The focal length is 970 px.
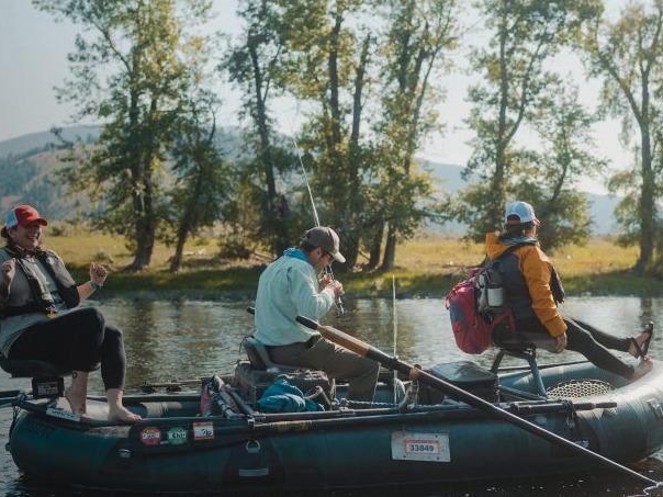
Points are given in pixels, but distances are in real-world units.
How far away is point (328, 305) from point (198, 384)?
2.58m

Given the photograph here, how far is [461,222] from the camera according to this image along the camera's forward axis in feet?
119

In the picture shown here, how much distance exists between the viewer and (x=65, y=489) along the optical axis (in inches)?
338

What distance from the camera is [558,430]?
8632 mm

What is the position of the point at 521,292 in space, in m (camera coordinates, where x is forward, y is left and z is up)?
(9.26, -1.83, -0.42)

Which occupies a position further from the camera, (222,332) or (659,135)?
(659,135)

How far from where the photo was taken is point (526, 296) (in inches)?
365

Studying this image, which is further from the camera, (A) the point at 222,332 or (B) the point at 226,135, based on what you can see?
(B) the point at 226,135

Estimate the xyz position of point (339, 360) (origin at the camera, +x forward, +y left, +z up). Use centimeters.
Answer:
(899, -8, -104)

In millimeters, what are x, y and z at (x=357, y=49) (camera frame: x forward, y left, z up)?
(36769, -979, 7524)

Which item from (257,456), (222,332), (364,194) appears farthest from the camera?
(364,194)

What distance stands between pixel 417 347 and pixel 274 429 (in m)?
9.68

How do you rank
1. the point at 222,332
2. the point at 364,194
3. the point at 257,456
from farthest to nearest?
the point at 364,194
the point at 222,332
the point at 257,456

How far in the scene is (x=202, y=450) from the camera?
27.0ft

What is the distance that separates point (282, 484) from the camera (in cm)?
830

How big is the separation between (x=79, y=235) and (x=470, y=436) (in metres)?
46.5

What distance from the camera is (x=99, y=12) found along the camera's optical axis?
37.3m

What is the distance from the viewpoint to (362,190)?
34.6 meters

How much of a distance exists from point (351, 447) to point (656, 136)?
32.2 meters

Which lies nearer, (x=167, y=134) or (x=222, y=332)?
(x=222, y=332)

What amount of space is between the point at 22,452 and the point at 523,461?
14.4 ft

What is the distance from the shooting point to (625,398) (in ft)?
29.8

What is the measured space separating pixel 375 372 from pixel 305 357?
0.74m
